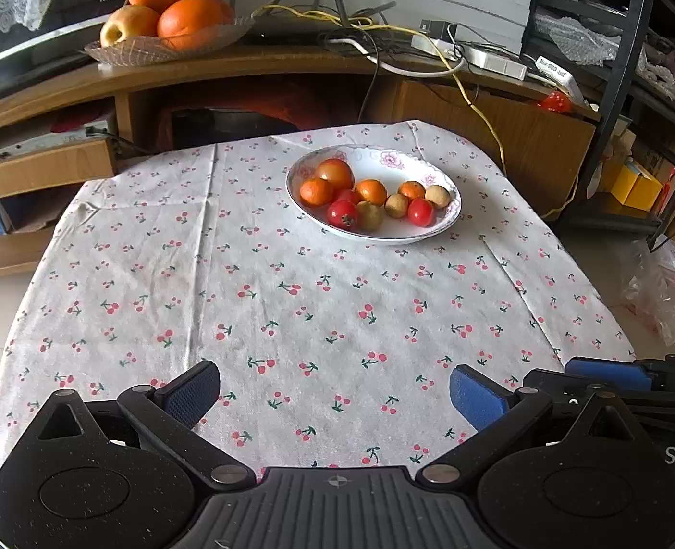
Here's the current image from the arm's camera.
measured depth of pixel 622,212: 802 mm
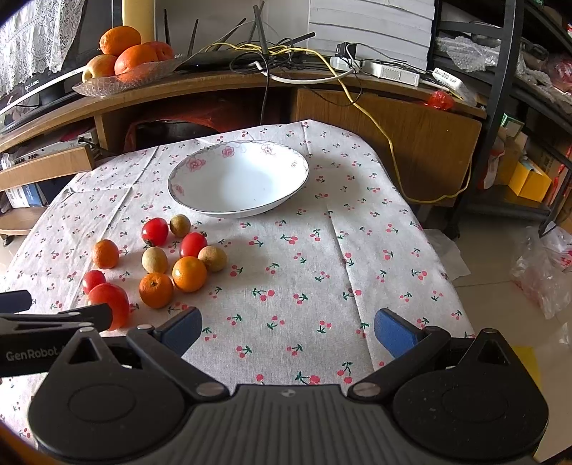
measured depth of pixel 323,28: 556 mm
